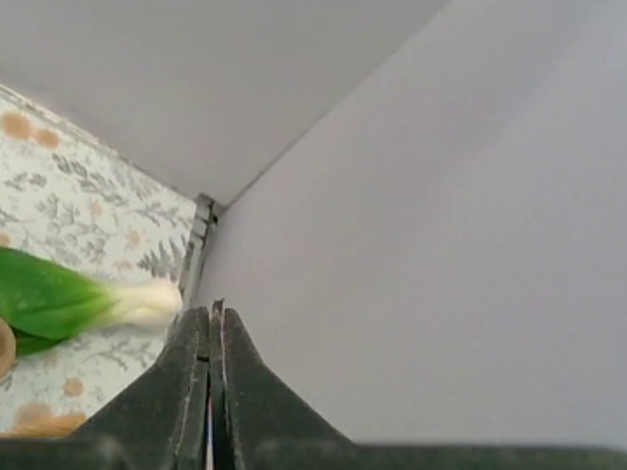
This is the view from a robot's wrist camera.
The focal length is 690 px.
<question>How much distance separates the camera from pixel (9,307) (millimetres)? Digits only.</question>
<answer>582</answer>
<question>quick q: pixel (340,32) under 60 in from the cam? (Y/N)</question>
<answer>Y.</answer>
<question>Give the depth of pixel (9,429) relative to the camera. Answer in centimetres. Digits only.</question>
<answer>59.5</answer>
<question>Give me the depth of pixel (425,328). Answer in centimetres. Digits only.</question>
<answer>50.5</answer>
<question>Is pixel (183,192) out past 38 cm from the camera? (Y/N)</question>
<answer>Y.</answer>
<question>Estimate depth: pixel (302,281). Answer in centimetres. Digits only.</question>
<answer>67.3</answer>
